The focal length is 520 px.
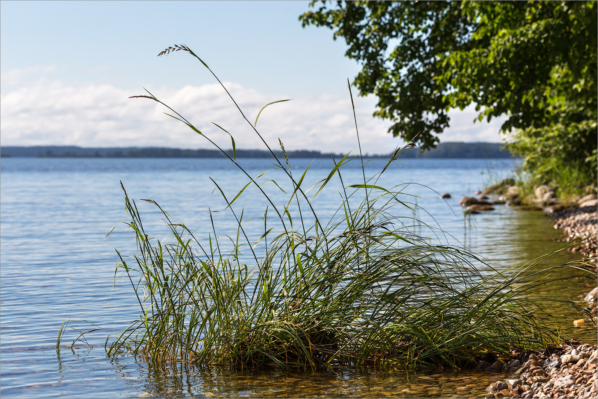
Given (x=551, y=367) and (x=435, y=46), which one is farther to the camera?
(x=435, y=46)

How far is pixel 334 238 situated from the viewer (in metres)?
4.18

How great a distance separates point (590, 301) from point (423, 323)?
3.29 metres

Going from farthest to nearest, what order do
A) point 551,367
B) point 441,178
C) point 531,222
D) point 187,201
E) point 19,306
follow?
point 441,178 → point 187,201 → point 531,222 → point 19,306 → point 551,367

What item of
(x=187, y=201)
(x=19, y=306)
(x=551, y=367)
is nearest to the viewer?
(x=551, y=367)

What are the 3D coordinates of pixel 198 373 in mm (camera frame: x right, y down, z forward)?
(-829, 1430, 4246)

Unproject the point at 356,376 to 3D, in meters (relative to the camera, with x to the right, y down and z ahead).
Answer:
(0.45, 1.39, 4.06)

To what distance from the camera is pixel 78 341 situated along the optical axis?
5480 mm

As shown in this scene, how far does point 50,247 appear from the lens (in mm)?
11906

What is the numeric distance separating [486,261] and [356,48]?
9360 mm

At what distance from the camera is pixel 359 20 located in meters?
16.4

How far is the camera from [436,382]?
3836 millimetres

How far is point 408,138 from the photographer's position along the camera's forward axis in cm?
1655

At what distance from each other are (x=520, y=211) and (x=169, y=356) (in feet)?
56.9

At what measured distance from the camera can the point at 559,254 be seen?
32.7ft

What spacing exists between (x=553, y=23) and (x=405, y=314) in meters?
9.55

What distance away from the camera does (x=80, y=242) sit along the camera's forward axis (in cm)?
1267

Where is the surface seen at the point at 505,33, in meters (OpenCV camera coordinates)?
(4.87, -3.93, 12.18)

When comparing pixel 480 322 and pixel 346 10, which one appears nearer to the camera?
pixel 480 322

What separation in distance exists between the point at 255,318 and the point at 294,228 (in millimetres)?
9589

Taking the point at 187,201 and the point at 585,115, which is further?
the point at 187,201

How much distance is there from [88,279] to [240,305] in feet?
16.9

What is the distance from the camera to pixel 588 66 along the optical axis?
1196 cm
